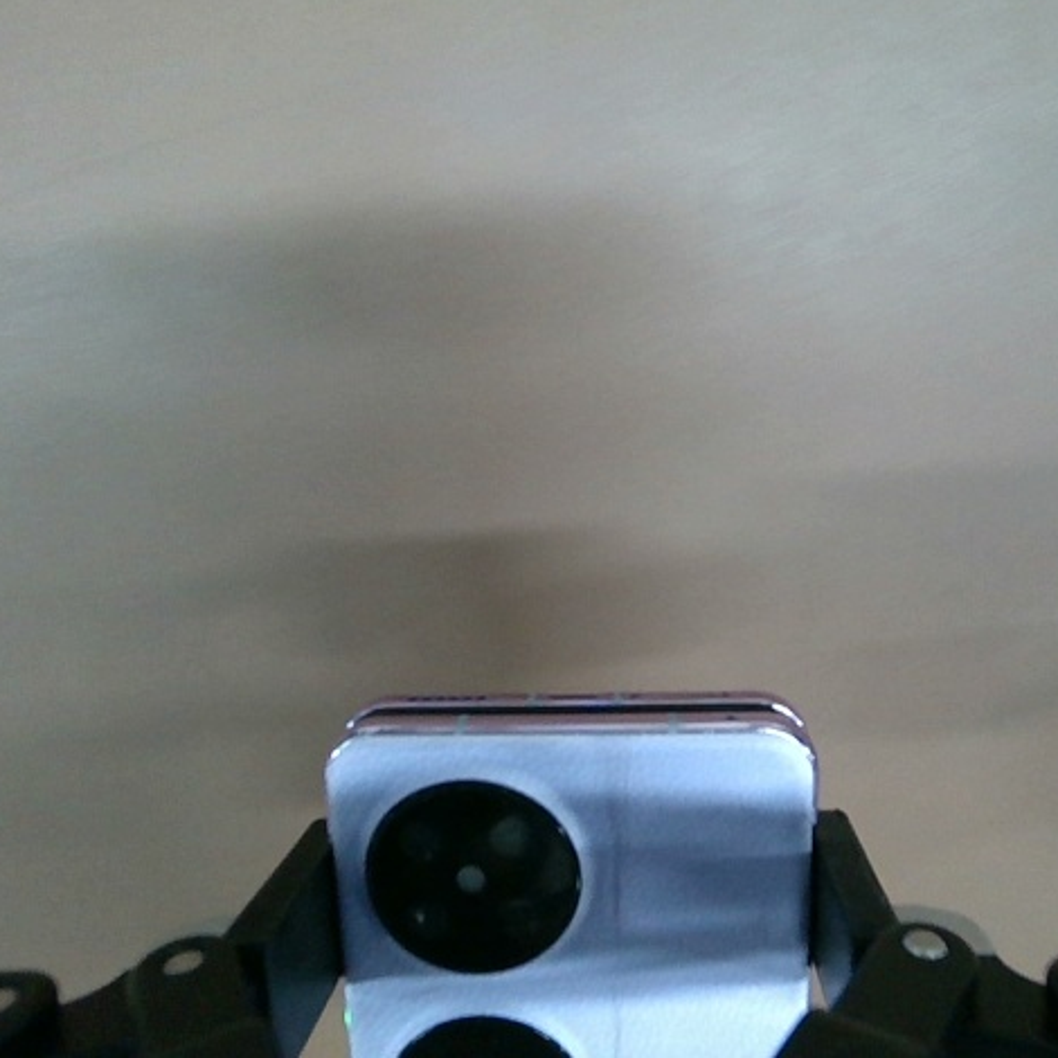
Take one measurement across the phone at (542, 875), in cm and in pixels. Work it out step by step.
Actual size ≈ 7.0 cm
Edge pixels: (338, 875), (809, 875)
Apparent size = 809 - 338 = 471 px
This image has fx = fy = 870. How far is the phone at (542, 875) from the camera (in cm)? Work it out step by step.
Depth = focal length · actual size / apparent size = 870 · 7.0 / 471 = 12.9 cm
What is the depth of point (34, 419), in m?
0.245
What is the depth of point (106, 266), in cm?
23.3
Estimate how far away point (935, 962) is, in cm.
10.4
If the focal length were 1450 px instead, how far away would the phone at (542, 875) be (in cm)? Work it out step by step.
Depth = focal length · actual size / apparent size = 1450 · 7.0 / 471 = 21.5 cm
